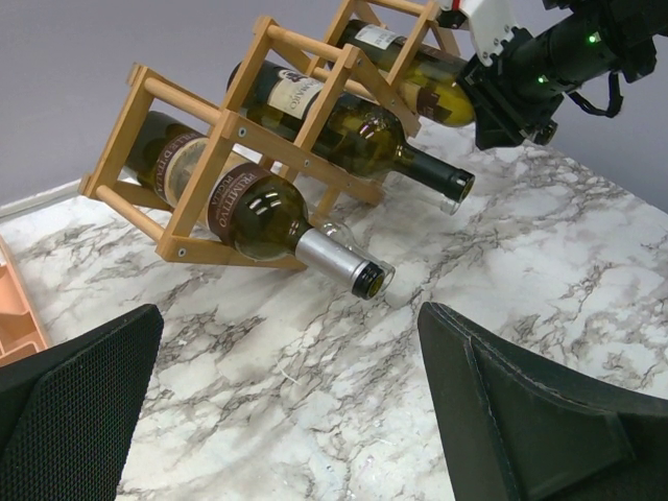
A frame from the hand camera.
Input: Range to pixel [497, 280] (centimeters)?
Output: Pixel [497, 280] sits about 55 cm away.
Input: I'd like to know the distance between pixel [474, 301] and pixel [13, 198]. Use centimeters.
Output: ~63 cm
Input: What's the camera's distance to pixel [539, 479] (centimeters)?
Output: Close to 8 cm.
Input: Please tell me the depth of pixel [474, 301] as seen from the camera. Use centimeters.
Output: Close to 53 cm.
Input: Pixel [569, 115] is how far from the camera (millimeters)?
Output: Estimated at 749 mm.
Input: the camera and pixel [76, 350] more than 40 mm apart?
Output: Yes.
